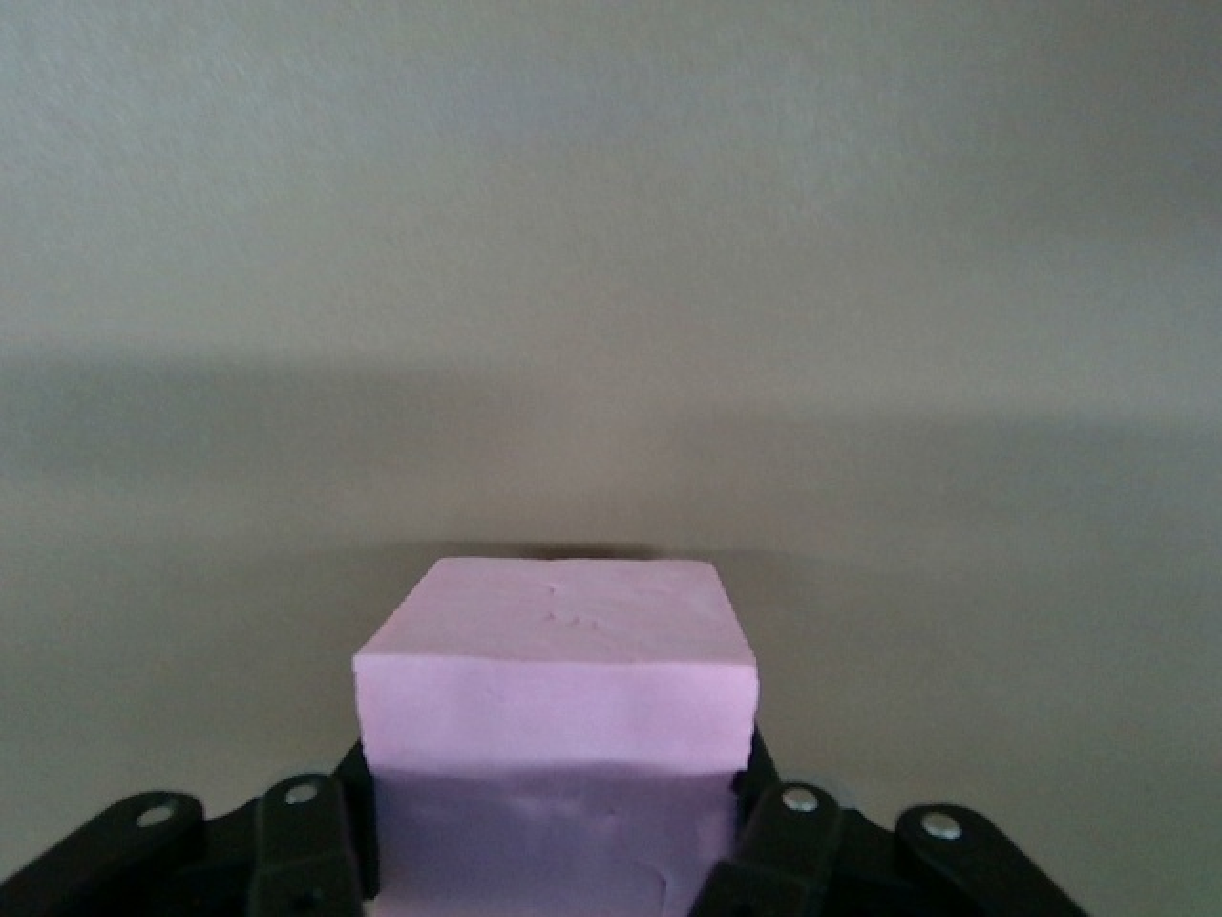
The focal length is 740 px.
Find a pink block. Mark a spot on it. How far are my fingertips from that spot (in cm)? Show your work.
Where the fingertips would meet: pixel (570, 746), depth ≈ 16.4 cm
Pink block: pixel (558, 707), depth ≈ 11.3 cm
Ahead = object depth - fingertip depth = 11.3 - 16.4 = -5.1 cm
Right of the fingertips ≈ 0.1 cm
Down from the fingertips ≈ -2.5 cm
Total distance = sqrt(ahead^2 + right^2 + down^2) = sqrt((-5.1)^2 + 0.1^2 + (-2.5)^2) = 5.7 cm
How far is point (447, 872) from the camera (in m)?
0.118
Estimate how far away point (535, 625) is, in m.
0.126
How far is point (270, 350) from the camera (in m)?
0.178
